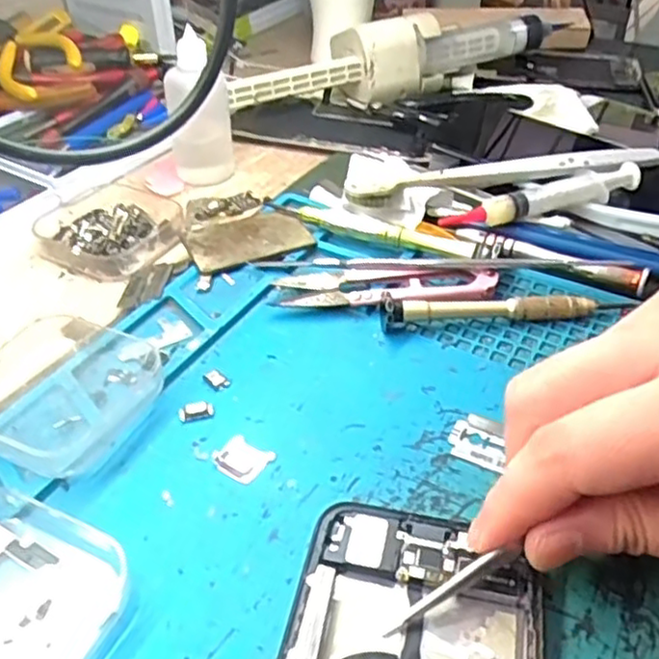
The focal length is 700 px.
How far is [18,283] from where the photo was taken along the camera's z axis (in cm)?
34.1

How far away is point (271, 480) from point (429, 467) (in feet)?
0.184

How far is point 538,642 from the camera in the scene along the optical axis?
194mm

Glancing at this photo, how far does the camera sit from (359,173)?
1.203 feet

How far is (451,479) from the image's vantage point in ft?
0.800

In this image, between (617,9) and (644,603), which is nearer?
(644,603)

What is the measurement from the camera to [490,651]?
196 mm

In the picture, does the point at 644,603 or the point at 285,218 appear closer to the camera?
the point at 644,603

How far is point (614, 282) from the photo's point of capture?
0.323m

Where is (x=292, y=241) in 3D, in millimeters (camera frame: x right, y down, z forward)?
(-18, -44, 348)

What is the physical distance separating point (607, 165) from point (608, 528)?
0.252m

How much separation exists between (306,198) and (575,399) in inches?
8.90

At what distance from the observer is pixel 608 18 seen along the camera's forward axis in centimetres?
109.2

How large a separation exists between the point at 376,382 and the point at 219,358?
0.218 feet

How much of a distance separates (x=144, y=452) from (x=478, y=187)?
8.78 inches

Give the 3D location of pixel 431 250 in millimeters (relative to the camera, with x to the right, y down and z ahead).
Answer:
(49, -38, 339)

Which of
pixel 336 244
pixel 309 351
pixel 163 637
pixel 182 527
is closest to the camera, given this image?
pixel 163 637

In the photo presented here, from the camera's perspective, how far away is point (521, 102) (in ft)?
1.569

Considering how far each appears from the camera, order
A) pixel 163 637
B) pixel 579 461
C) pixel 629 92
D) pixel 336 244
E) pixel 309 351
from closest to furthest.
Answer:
pixel 579 461 < pixel 163 637 < pixel 309 351 < pixel 336 244 < pixel 629 92

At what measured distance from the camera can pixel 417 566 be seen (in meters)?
0.212

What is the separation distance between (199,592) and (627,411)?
134 millimetres

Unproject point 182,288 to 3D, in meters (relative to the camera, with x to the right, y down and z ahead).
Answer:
(-0.068, -0.019, 0.323)

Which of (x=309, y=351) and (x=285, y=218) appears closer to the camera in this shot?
(x=309, y=351)
